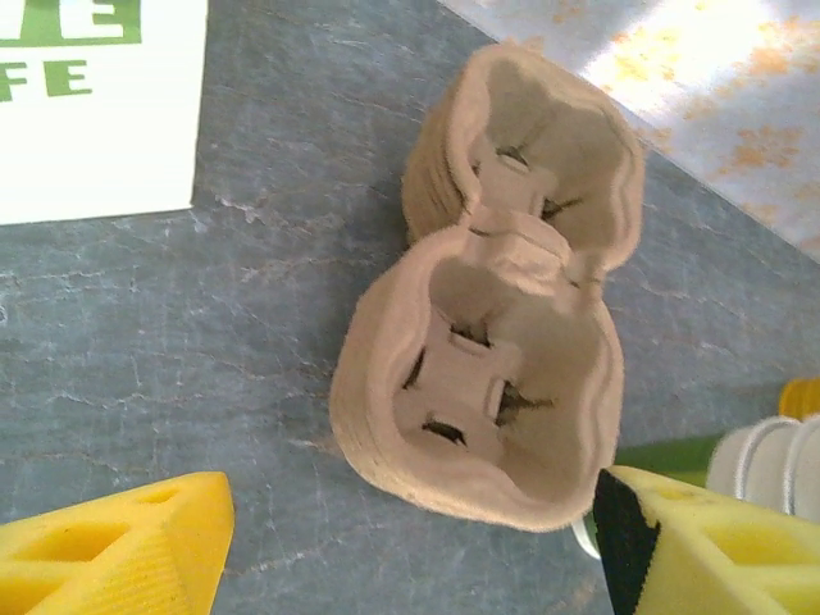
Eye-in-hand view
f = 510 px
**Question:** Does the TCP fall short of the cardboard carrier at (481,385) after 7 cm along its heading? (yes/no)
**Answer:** yes

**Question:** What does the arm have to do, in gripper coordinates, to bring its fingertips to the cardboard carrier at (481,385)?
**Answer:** right by 3.2 cm; down by 5.9 cm; forward by 12.2 cm

